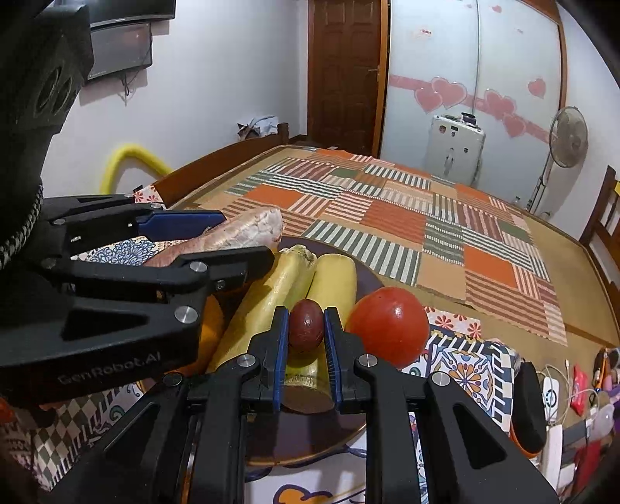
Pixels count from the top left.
more distant of the point at (176, 122) / the point at (126, 267) - the point at (176, 122)
the point at (465, 324) rearward offset from the point at (180, 252) - 26.1 cm
Euclidean the point at (126, 267)–the point at (465, 324) - 50.8 cm
